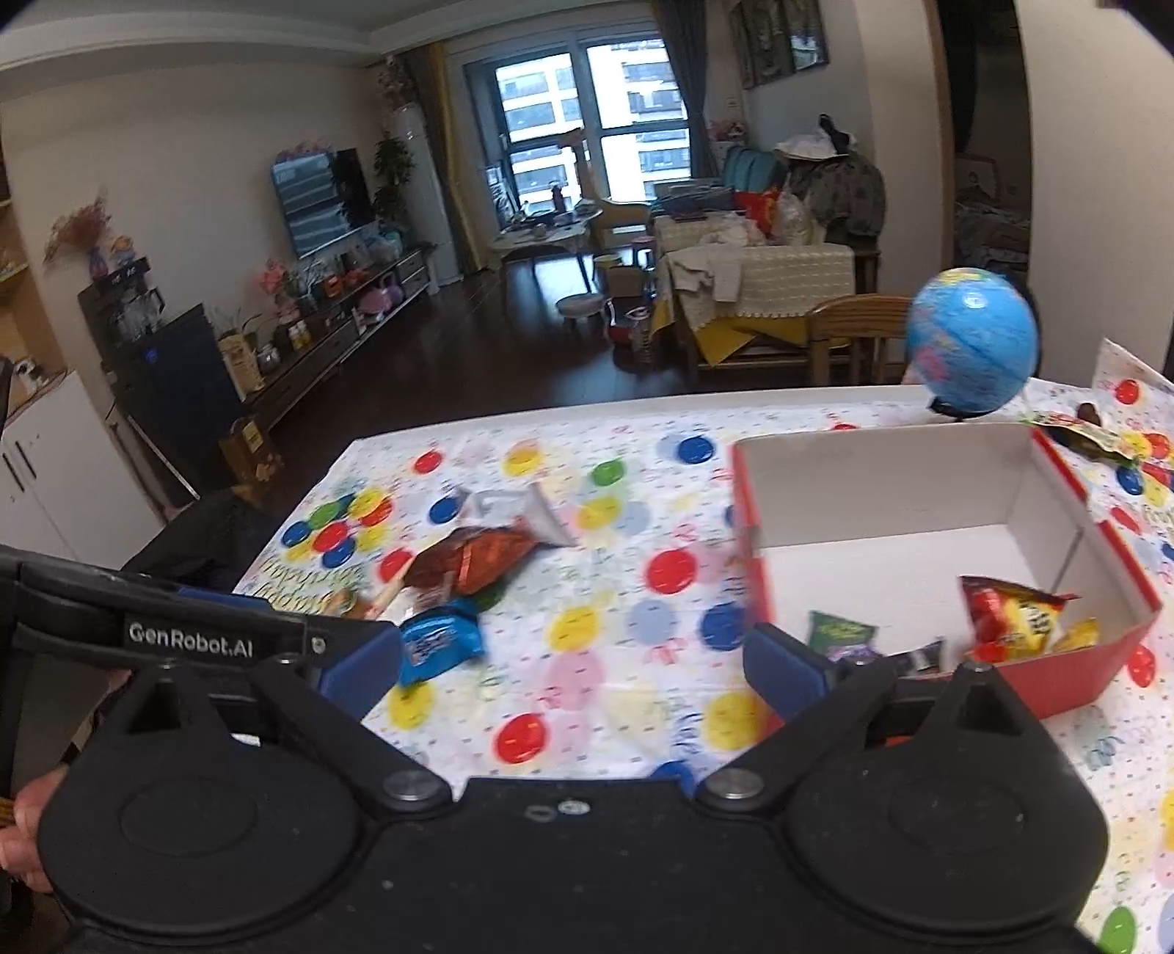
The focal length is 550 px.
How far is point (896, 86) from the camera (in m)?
1.313
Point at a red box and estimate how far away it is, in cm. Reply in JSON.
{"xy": [853, 525], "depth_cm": 42.2}
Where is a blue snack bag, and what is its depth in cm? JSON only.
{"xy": [442, 637], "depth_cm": 39.4}
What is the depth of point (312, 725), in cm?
6.5
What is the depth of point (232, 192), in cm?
235.7
